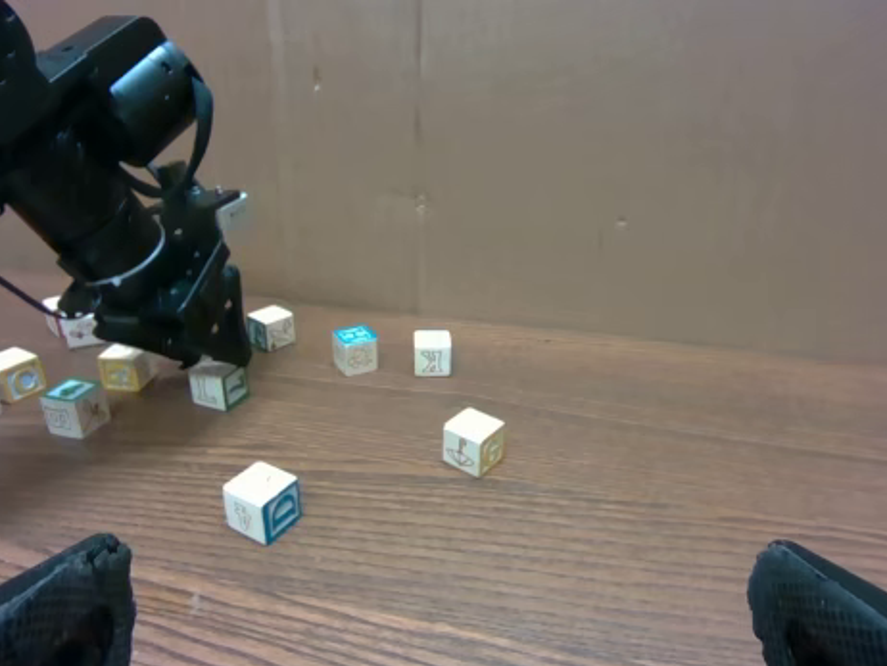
Of the block at (262, 499) and the pale cube at (14, 365), the camera is farther from the pale cube.
The breadth of the block at (262, 499) is about 4.4 cm.
In the real scene, the pale cube at (14, 365) and the block at (262, 499) are separated by 27.1 cm, point to point.
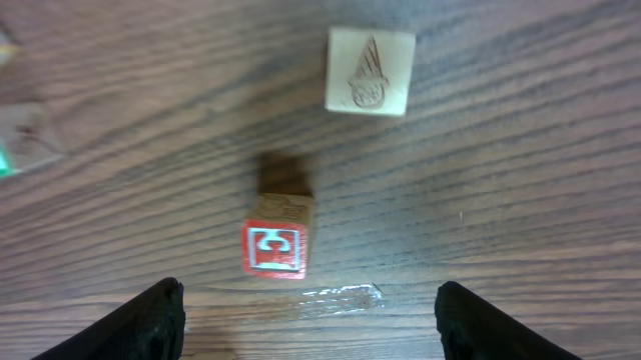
Of the red-marked block and the white cube at (371, 60), the camera is farther from the red-marked block.
The breadth of the white cube at (371, 60) is about 3.0 cm.
In the real scene, the white cube at (371, 60) and the red-marked block at (276, 225) are separated by 7.8 cm, point to point.
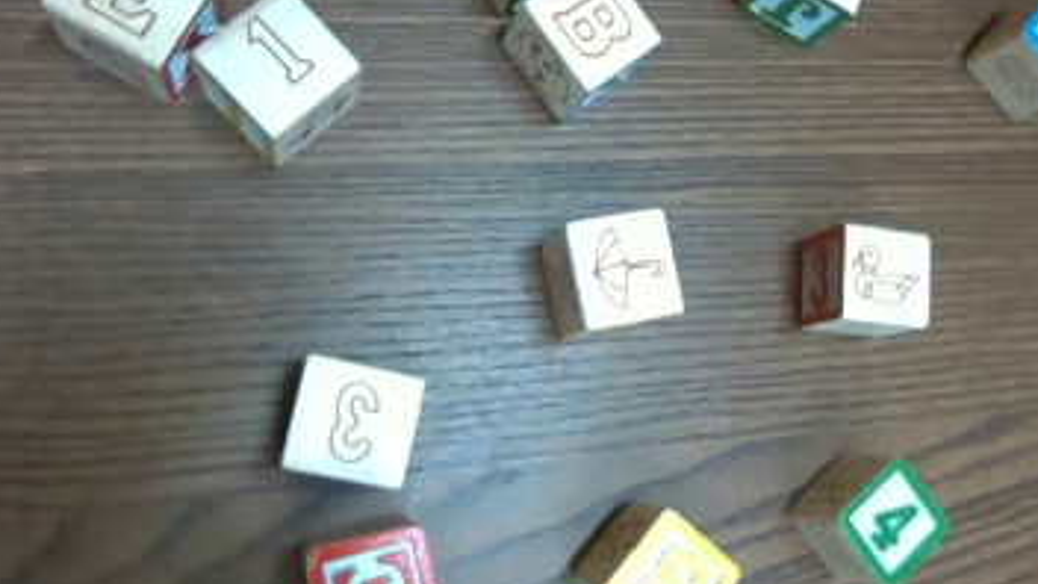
In the real scene, the red-faced cube at (367, 573) and the white cube at (361, 402) are separated by 4.3 cm, point to point.
